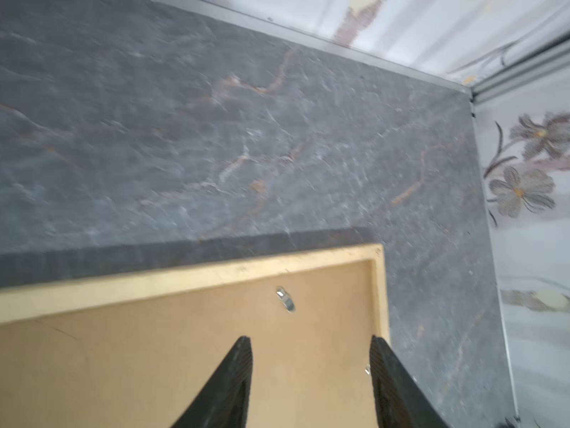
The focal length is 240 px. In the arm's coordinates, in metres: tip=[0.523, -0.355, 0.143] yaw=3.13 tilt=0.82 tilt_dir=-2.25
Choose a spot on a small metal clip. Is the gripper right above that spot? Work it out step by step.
Small metal clip: pixel (284, 297)
Going straight down, the gripper lands at: (231, 300)
Gap right in the image ≈ 0.045 m
Gap up in the image ≈ -0.003 m
Image right, in the arm's axes = (cos(yaw), sin(yaw)) = (cos(3.13), sin(3.13)) = (-1.000, 0.012)
Image up, in the arm's axes = (-sin(yaw), cos(yaw)) = (-0.012, -1.000)
Move = gap right × image right + gap up × image up = 0.045 × (-1.000, 0.012) + (-0.003) × (-0.012, -1.000) = (-0.045, 0.004) m
New position = tip + move = (0.523, -0.355) + (-0.045, 0.004) = (0.478, -0.351) m
Length of the move = √((-0.045)² + 0.004²) = 0.045 m
Lined up (within 0.02 m)? 0.045 ≥ 0.02, so no
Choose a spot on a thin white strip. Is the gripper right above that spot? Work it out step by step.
Thin white strip: pixel (284, 34)
Going straight down, the gripper lands at: (231, 300)
Gap right in the image ≈ 0.046 m
Gap up in the image ≈ 0.248 m
Image right, in the arm's axes = (cos(yaw), sin(yaw)) = (cos(3.13), sin(3.13)) = (-1.000, 0.012)
Image up, in the arm's axes = (-sin(yaw), cos(yaw)) = (-0.012, -1.000)
Move = gap right × image right + gap up × image up = 0.046 × (-1.000, 0.012) + 0.248 × (-0.012, -1.000) = (-0.049, -0.247) m
New position = tip + move = (0.523, -0.355) + (-0.049, -0.247) = (0.474, -0.602) m
Length of the move = √((-0.049)² + (-0.247)²) = 0.252 m
Lined up (within 0.02 m)? 0.252 ≥ 0.02, so no
